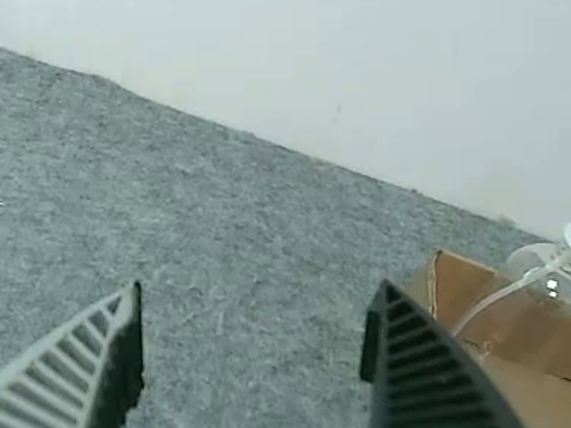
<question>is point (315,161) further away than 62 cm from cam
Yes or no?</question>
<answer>no</answer>
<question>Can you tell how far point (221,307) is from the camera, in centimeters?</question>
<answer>35.0 cm</answer>
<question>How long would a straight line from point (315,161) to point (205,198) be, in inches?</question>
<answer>4.3 in</answer>
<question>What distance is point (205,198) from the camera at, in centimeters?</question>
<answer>41.2 cm</answer>
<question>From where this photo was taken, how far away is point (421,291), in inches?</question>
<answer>14.1 in</answer>
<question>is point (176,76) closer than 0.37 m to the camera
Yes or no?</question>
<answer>no</answer>
